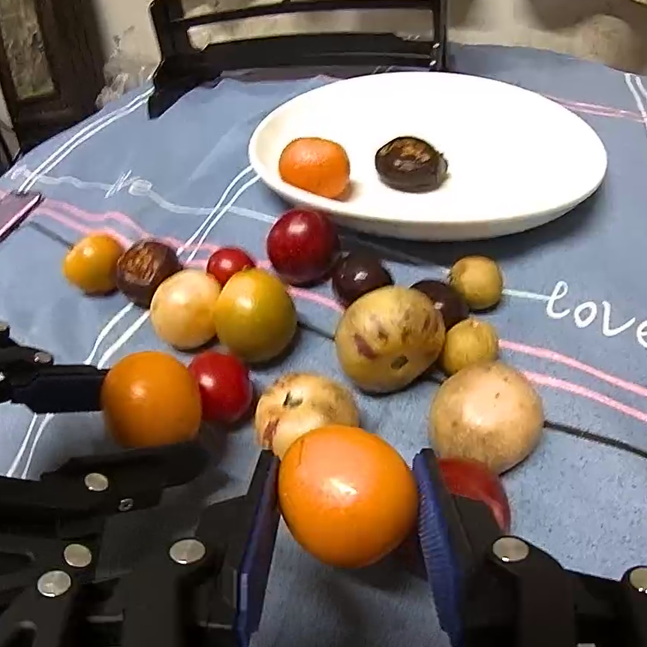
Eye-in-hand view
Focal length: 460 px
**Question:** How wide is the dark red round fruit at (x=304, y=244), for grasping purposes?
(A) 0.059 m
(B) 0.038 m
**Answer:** B

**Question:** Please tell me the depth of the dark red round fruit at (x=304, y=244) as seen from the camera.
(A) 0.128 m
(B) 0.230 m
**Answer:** B

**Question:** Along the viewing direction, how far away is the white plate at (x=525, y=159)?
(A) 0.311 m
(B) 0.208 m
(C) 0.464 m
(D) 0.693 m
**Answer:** A

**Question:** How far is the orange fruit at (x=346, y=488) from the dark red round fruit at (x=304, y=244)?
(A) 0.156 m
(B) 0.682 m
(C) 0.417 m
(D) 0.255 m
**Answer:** A

